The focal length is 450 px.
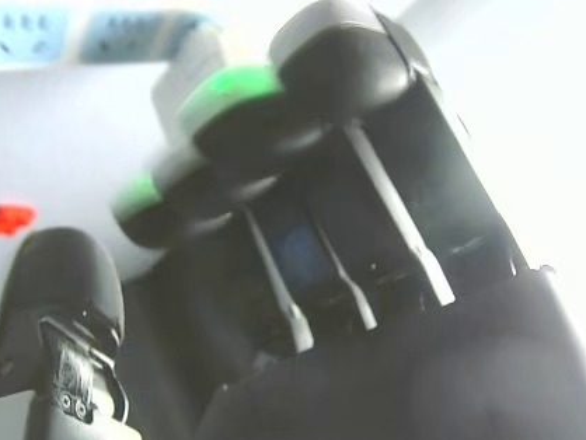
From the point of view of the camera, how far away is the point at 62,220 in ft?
1.670

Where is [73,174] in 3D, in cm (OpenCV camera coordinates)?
(-20.5, -4.2, 44.0)

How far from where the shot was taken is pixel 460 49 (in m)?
0.649

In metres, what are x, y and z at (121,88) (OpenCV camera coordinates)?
(-0.132, -0.101, 0.367)

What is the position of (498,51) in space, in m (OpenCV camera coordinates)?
(0.280, -0.229, 0.629)

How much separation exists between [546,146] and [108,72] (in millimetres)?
588

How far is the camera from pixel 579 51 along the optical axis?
0.574 metres

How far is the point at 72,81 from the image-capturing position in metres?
0.331

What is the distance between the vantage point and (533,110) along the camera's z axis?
64.3 centimetres

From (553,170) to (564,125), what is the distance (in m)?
0.067

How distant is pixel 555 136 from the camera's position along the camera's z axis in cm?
64.1

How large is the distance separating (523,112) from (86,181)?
57.8cm

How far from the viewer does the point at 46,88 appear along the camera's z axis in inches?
12.75

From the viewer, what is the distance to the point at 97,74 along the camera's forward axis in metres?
0.338

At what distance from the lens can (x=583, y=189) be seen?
2.131 ft
